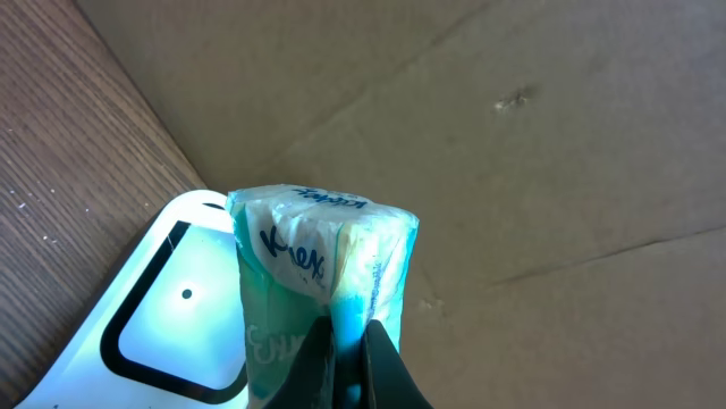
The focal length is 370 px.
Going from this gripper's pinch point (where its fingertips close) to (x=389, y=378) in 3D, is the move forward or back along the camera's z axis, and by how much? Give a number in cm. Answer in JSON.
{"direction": "back", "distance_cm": 3.1}

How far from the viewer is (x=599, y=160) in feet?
0.592

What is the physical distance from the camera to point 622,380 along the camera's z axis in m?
0.223

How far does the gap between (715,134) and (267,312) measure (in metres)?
0.197

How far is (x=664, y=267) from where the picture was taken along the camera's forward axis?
187 millimetres

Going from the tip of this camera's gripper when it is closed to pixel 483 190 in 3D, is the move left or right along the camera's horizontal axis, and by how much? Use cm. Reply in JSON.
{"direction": "right", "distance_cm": 7.2}

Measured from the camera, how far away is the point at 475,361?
0.869 feet

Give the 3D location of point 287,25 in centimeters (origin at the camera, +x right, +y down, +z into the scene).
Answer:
(-4.4, -10.9, 22.5)

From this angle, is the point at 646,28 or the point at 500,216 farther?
the point at 500,216

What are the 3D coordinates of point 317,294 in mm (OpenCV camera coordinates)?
(-11, 23, 91)

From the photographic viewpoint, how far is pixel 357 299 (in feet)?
0.272

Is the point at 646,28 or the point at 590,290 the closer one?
the point at 646,28

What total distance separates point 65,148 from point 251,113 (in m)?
0.117

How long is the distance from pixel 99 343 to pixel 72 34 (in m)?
0.232

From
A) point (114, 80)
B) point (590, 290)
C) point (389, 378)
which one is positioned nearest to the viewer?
point (389, 378)

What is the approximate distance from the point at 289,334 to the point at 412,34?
16.5 cm

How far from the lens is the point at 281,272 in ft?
0.317

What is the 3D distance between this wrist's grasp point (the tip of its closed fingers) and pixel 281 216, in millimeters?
37

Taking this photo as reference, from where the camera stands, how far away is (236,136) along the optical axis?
0.903ft

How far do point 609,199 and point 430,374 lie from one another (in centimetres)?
18.5

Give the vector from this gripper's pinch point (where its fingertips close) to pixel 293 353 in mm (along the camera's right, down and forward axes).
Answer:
(-18, 6, 5)

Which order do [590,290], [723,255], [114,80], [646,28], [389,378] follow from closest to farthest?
[389,378] < [646,28] < [723,255] < [590,290] < [114,80]

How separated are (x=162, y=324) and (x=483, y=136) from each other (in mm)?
185

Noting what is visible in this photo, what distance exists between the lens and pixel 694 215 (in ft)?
0.566

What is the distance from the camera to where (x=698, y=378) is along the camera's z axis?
0.203m

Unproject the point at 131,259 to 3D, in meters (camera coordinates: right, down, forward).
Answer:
(-0.102, 0.025, 0.163)

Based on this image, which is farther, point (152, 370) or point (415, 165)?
point (415, 165)
